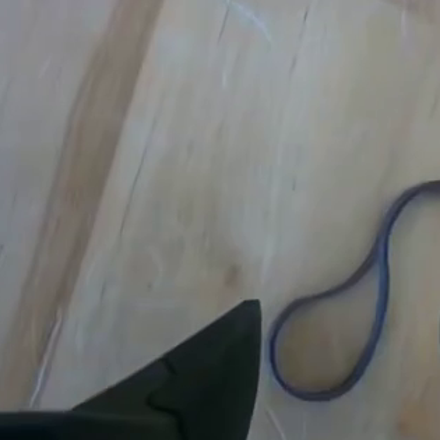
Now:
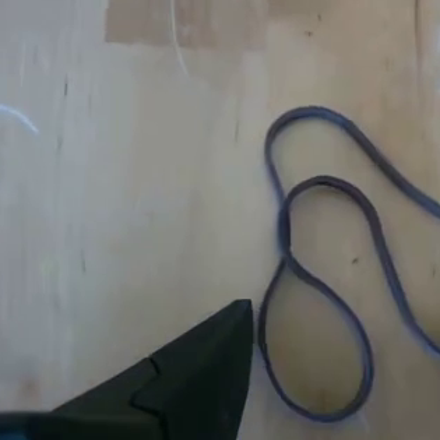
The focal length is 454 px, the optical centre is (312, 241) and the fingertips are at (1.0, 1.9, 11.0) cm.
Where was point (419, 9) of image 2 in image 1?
out of view
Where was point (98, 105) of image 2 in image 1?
[332, 40]
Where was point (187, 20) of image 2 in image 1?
out of view
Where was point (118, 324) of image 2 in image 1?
[311, 242]
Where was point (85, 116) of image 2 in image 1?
[319, 47]
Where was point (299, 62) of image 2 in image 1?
out of view
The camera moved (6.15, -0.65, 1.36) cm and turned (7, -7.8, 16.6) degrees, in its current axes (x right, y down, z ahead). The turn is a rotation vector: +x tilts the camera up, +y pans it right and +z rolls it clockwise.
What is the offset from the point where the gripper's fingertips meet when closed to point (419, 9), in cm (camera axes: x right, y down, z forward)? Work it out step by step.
Same point in image 1: out of view, so can't triangulate
Estimated depth ≈ 13.1 cm
Right of the camera = (x − centre x) × depth / focal length = (419 − 312) × 13.1 / 454 = 3.1 cm
Down from the camera = (y − centre y) × depth / focal length = (9 − 241) × 13.1 / 454 = -6.7 cm
Offset = (right, down, depth) − fingertips = (3.1, -6.7, 13.1) − (1.0, 1.9, 11.0) = (2.1, -8.6, 2.1) cm
Between the fingers? no
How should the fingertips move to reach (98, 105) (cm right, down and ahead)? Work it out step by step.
Same point in image 1: (332, 40)
Lens distortion: small
Without the rotation = (332, 40) rotated by (-7, 7.8, -16.6) degrees = (343, 95)
Parallax in x = 343 − 98 = 245 px
Pixels from centre = 343 − 312 = 31 px
Depth = (focal length × move right − pixels from centre × move ahead) / parallax = (454 × 6.15 − 31 × 1.36) / 245 = (2792.1 − 42.16) / 245 = 2749.94 / 245 = 11.2 cm
Right of the camera = (x − centre x) × depth / focal length = (98 − 312) × 11.2 / 454 = -5.3 cm
Down from the camera = (y − centre y) × depth / focal length = (105 − 241) × 11.2 / 454 = -3.4 cm
Offset = (right, down, depth) − fingertips = (-5.3, -3.4, 11.2) − (1.0, 1.9, 11.0) = (-6.3, -5.3, 0.2) cm
Between the fingers? no
